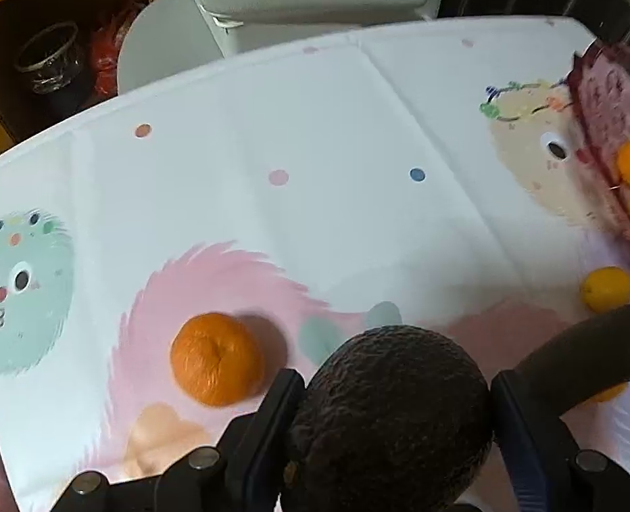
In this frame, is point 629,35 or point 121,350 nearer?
point 121,350

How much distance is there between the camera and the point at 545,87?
0.32m

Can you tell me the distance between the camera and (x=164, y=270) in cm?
23.1

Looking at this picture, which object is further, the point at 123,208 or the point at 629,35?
the point at 629,35

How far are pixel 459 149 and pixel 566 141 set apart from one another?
10.6 cm

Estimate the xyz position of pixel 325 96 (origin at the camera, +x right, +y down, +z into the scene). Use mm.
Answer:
(4, -117, 291)

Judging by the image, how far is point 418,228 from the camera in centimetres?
24.6

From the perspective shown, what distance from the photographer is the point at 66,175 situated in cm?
25.9

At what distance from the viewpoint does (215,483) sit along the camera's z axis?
0.07 metres

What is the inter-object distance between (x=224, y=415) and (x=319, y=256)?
10.2cm

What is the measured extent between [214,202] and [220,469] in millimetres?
195

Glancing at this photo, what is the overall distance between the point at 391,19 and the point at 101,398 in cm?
40.2

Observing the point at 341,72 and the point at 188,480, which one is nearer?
the point at 188,480

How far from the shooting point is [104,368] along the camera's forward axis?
0.20 m

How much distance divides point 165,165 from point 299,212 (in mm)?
99

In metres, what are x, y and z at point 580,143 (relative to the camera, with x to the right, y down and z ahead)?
(0.217, -0.099, 0.288)

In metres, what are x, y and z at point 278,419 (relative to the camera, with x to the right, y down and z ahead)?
(-0.010, 0.037, 0.091)

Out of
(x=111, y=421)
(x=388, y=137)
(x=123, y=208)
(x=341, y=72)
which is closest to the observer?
(x=111, y=421)

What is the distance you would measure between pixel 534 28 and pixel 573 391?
420mm

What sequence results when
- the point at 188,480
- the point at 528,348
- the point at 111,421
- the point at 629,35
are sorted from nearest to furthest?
1. the point at 188,480
2. the point at 111,421
3. the point at 528,348
4. the point at 629,35

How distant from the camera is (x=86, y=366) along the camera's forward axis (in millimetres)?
205

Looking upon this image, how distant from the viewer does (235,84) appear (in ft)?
0.97

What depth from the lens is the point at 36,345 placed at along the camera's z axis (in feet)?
0.68
